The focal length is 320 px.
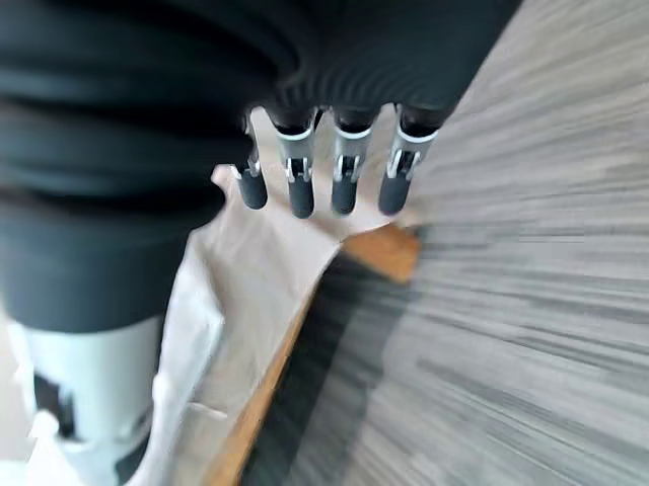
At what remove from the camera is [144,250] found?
0.219 feet

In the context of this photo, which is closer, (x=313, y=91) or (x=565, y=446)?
(x=313, y=91)

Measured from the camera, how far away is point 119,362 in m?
0.102

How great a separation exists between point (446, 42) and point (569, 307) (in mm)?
554

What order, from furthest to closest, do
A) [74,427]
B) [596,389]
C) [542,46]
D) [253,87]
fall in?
[542,46], [596,389], [74,427], [253,87]

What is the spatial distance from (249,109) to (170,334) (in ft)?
1.698

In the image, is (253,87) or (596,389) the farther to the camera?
(596,389)

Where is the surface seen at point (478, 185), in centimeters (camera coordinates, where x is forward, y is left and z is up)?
(66.5, -34.9, 15.1)

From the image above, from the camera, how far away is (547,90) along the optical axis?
60.6 cm

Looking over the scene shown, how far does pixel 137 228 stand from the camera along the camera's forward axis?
6.0 centimetres

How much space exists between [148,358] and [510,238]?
63.0cm

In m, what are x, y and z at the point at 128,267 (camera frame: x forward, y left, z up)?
(0.067, 0.038, -0.002)

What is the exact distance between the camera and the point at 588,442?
404mm

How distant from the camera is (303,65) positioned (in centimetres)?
6.5

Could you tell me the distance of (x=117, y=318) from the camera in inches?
2.89

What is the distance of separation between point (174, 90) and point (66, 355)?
0.075 m

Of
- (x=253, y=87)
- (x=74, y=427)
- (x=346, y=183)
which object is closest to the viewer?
(x=253, y=87)

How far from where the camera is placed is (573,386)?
0.437 metres

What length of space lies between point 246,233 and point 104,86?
1.674ft

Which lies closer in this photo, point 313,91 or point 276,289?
point 313,91

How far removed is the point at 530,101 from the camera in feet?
2.049

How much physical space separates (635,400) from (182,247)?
1.815 ft

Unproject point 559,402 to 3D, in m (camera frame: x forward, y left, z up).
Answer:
(0.444, -0.346, -0.200)
